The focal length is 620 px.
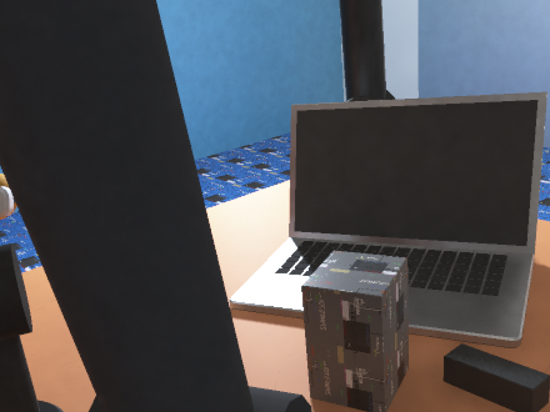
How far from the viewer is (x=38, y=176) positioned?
0.226 metres

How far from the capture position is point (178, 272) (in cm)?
26.0

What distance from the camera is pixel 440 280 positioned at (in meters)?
0.779

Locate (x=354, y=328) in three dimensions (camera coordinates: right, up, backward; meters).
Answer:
(0.067, -0.106, -0.547)

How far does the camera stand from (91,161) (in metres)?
0.222

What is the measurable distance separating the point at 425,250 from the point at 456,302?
14.6 cm

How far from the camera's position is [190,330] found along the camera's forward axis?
0.274m

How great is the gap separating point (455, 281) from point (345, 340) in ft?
0.869

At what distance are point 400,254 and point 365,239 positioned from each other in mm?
65

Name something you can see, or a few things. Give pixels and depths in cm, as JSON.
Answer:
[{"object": "block", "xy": [498, 380], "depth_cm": 56.6}, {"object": "box", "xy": [356, 330], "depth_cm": 54.6}, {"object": "laptop", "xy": [418, 207], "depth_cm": 87.8}]

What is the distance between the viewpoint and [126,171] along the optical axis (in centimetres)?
23.0

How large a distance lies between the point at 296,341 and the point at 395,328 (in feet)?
0.489

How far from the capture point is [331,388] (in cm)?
57.9

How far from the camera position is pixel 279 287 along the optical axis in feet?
2.603

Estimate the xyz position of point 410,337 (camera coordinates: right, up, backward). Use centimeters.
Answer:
(14.1, -14.1, -68.6)
